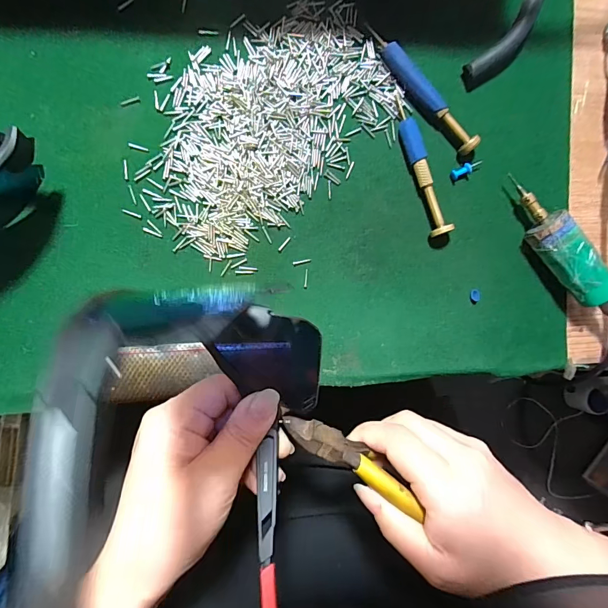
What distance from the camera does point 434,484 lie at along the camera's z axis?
19.5cm

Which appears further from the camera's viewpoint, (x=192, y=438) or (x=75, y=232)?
(x=75, y=232)

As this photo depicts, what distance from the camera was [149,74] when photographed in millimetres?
242

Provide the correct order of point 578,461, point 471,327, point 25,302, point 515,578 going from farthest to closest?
point 578,461 > point 471,327 > point 25,302 > point 515,578

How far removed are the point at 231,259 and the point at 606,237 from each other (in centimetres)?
27.1

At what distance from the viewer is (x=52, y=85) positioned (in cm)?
23.7

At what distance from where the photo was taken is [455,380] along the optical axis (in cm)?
128.5

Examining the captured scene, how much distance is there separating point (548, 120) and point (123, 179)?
294mm

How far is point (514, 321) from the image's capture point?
0.280 meters

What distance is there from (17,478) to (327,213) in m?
0.751

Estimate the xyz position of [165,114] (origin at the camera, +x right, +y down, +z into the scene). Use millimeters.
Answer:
(-87, -119, 246)

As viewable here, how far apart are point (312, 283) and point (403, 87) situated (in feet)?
0.473

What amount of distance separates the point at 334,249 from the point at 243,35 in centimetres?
14.7

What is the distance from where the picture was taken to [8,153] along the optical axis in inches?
7.65

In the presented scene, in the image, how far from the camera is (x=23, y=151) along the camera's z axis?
0.663 feet

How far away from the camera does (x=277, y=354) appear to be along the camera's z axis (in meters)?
0.256

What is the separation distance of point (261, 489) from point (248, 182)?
18.0 centimetres

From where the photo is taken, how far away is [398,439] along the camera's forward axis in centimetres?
21.2

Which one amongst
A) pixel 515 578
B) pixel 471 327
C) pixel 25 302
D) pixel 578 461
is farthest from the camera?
pixel 578 461

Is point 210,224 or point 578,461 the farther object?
point 578,461

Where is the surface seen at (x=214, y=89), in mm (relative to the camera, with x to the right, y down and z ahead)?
(-57, -136, 247)

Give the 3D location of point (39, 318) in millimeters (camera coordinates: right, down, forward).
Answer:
(-165, 9, 244)

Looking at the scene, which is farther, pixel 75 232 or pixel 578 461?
pixel 578 461
